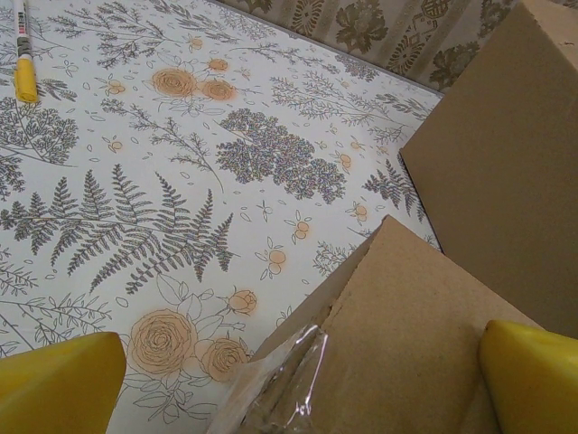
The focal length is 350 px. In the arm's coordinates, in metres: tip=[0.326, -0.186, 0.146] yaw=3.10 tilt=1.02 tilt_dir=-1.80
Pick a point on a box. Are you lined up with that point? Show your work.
Box: pixel (492, 157)
Spot straight below the gripper: (298, 346)
Error right in the image: about 0.179 m
Error up in the image: about 0.159 m
Image right, in the arm's axes = (cos(yaw), sin(yaw)) = (cos(3.10), sin(3.10)) = (-0.999, 0.042)
Image up, in the arm's axes = (-sin(yaw), cos(yaw)) = (-0.042, -0.999)
Move = error right * image right + error up * image up = 0.179 * (-0.999, 0.042) + 0.159 * (-0.042, -0.999) = (-0.185, -0.151) m
Goal = tip + move = (0.326, -0.186) + (-0.185, -0.151) = (0.141, -0.337) m
Distance to move = sqrt((-0.185)^2 + (-0.151)^2) = 0.239 m
Lined up (within 0.02 m)? 0.239 >= 0.02, so no
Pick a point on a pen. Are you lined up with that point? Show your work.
Pen: pixel (24, 80)
Spot straight below the gripper: (298, 346)
Error right in the image: about -0.177 m
Error up in the image: about 0.209 m
Image right, in the arm's axes = (cos(yaw), sin(yaw)) = (cos(3.10), sin(3.10)) = (-0.999, 0.042)
Image up, in the arm's axes = (-sin(yaw), cos(yaw)) = (-0.042, -0.999)
Move = error right * image right + error up * image up = -0.177 * (-0.999, 0.042) + 0.209 * (-0.042, -0.999) = (0.168, -0.216) m
Goal = tip + move = (0.326, -0.186) + (0.168, -0.216) = (0.494, -0.402) m
Distance to move = sqrt(0.168^2 + (-0.216)^2) = 0.274 m
Lined up (within 0.02 m)? 0.274 >= 0.02, so no
